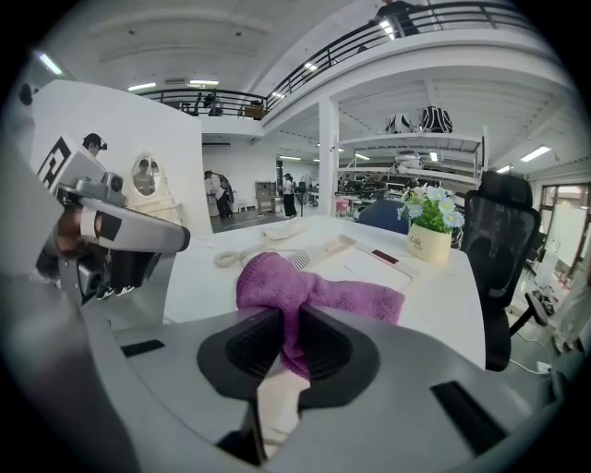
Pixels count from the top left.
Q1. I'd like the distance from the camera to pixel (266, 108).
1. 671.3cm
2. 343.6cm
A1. 2

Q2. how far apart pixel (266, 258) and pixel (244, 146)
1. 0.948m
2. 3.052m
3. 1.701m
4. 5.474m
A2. 4

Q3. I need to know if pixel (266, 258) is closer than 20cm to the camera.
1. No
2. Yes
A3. 2

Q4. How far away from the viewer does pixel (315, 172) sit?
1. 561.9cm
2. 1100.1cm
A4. 1

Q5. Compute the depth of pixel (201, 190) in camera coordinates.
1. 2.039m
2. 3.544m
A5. 1

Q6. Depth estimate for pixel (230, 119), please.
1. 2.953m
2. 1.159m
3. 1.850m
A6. 1

